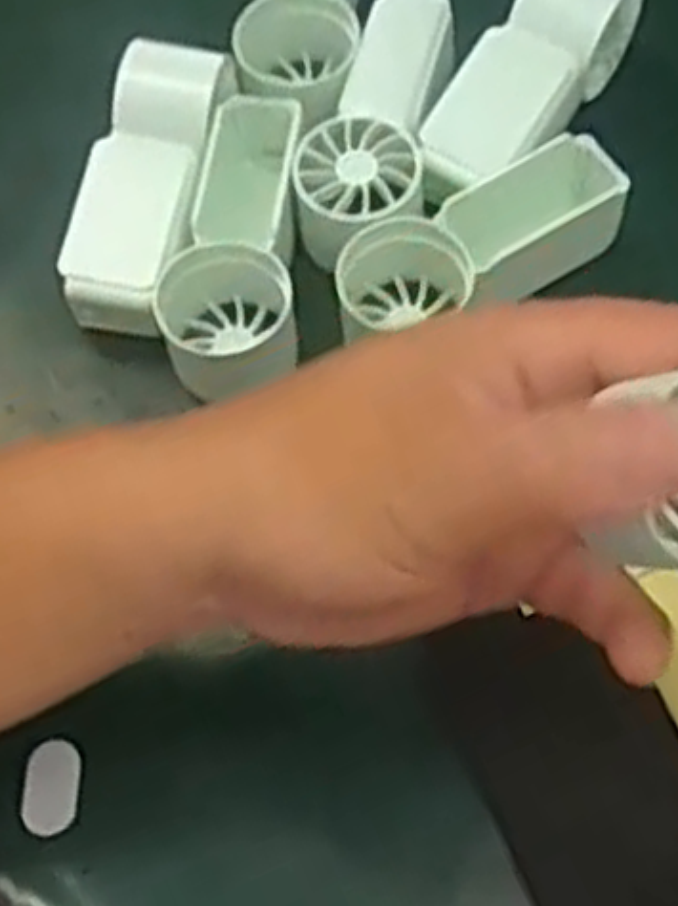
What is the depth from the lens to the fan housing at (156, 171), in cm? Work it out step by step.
Opposite edges: (185, 47), (96, 331)
Real size across the view ≈ 9.2 cm
Size in pixels = √((185 − 96)² + (331 − 47)²) = 298 px
Focal length ≈ 1380 px
Depth = focal length × real size / size in pixels = 1380 × 9.2 / 298 = 42.6 cm
